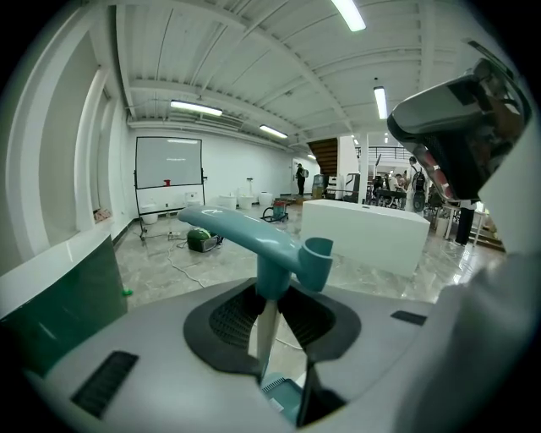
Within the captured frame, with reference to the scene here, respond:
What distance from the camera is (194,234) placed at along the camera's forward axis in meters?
1.463

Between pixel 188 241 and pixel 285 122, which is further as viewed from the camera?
pixel 285 122

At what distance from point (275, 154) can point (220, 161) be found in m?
2.720

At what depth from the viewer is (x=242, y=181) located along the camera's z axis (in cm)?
482.5

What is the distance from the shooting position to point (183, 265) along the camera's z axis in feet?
3.857

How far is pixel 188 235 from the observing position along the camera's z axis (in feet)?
4.828

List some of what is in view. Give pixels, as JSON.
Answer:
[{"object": "pan", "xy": [282, 398]}]

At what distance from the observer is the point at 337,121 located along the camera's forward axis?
3015 millimetres

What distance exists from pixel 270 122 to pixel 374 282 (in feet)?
14.928

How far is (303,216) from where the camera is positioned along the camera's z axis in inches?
70.83

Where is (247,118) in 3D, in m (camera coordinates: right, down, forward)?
(-0.706, -3.057, 3.429)

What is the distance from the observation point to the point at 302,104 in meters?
2.655

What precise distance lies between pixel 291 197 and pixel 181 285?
19.417ft

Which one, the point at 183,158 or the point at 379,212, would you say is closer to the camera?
the point at 379,212

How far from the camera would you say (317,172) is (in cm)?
767.4

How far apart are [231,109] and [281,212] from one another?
125.21 inches

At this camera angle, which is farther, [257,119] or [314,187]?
[314,187]

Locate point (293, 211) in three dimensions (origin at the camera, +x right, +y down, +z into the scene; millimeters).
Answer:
(789, -127, 4139)
